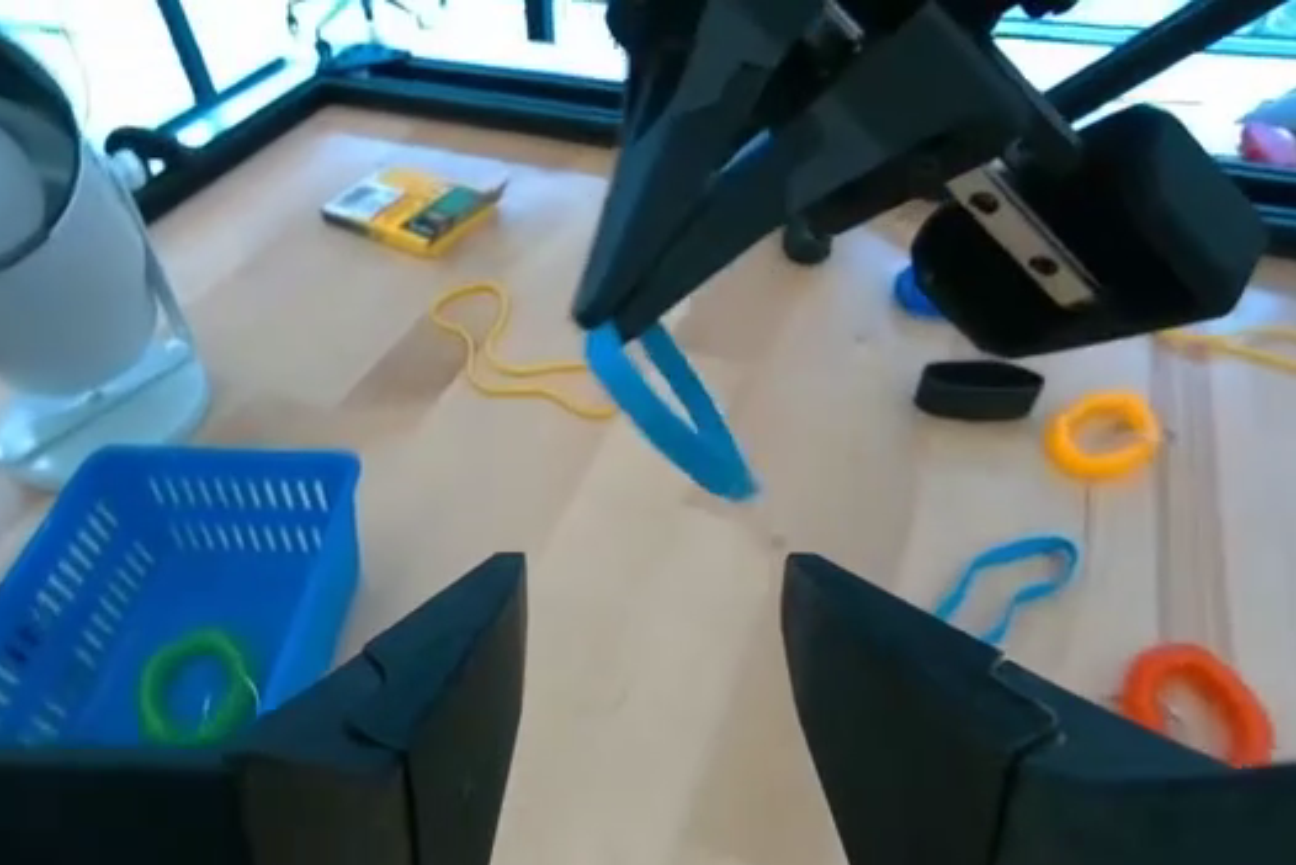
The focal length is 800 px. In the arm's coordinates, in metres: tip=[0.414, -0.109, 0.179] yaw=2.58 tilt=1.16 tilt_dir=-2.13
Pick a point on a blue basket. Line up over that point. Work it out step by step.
Blue basket: pixel (190, 540)
Going straight down, the gripper lands: below the image
Gap right in the image: about -0.181 m
Gap up in the image: about 0.154 m
Image right, in the arm's axes = (cos(yaw), sin(yaw)) = (cos(2.58), sin(2.58)) = (-0.846, 0.533)
Image up, in the arm's axes = (-sin(yaw), cos(yaw)) = (-0.533, -0.846)
Move = gap right * image right + gap up * image up = -0.181 * (-0.846, 0.533) + 0.154 * (-0.533, -0.846) = (0.071, -0.227) m
Goal = tip + move = (0.414, -0.109) + (0.071, -0.227) = (0.485, -0.336) m
Length of the move = sqrt(0.071^2 + (-0.227)^2) = 0.238 m
Lined up before moving (within 0.02 m)? 0.238 >= 0.02, so no
